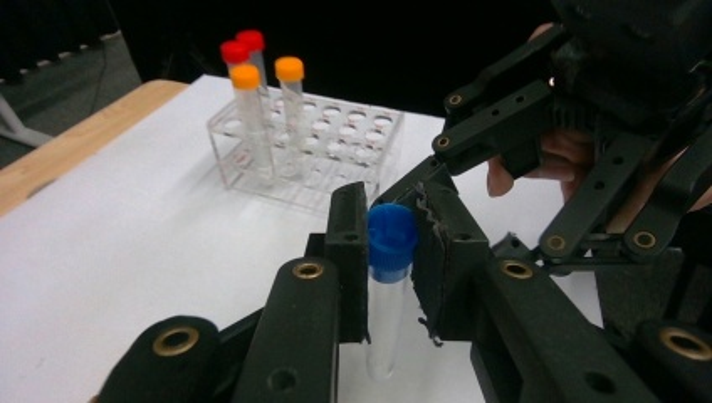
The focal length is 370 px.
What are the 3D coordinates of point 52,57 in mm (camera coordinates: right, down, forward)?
(-1544, -735, 1844)

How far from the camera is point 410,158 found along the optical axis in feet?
1.295

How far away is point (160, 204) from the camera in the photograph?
1.111 ft

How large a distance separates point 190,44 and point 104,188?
115.3 centimetres

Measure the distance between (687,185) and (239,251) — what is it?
27.9cm

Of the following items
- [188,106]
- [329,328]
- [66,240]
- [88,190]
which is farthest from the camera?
[188,106]

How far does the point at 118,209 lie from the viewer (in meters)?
0.333

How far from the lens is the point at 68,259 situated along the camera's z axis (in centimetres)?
29.1

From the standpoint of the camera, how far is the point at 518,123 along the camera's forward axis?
0.151 m

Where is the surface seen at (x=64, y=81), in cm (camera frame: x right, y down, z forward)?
(-141.9, -58.8, 176.0)

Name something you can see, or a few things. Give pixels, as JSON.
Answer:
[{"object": "clear rack", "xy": [353, 133]}]

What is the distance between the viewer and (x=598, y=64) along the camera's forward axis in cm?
13.6

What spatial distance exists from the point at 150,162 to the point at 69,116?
5.108 feet

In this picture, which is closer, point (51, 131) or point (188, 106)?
point (188, 106)

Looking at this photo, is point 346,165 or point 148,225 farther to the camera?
point 148,225

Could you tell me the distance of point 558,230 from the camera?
0.116 m

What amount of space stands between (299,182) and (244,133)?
0.071 meters

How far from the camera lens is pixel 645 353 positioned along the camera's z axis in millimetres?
56
